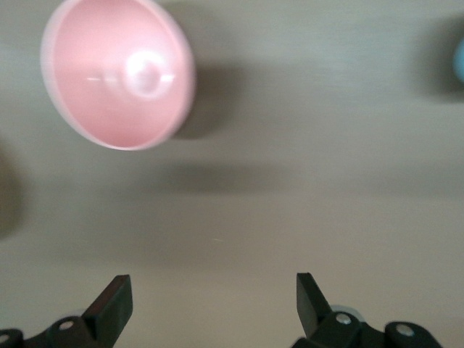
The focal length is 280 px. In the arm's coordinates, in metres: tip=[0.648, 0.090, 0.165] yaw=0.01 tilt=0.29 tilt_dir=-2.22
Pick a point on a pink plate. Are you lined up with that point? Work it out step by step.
Pink plate: at (118, 67)
Going straight down, the gripper lands at: (250, 175)
Error right in the picture ≈ -0.140 m
Error up in the picture ≈ 0.120 m
Picture right, in the arm's axes = (cos(yaw), sin(yaw)) = (cos(0.01), sin(0.01)) = (1.000, 0.010)
Picture up, in the arm's axes = (-sin(yaw), cos(yaw)) = (-0.010, 1.000)
Move = error right * picture right + error up * picture up = -0.140 * (1.000, 0.010) + 0.120 * (-0.010, 1.000) = (-0.141, 0.119) m
New position = tip + move = (0.648, 0.090) + (-0.141, 0.119) = (0.507, 0.209) m
Distance to move = sqrt((-0.141)^2 + 0.119^2) = 0.185 m
Lined up (within 0.02 m)? 0.185 >= 0.02, so no
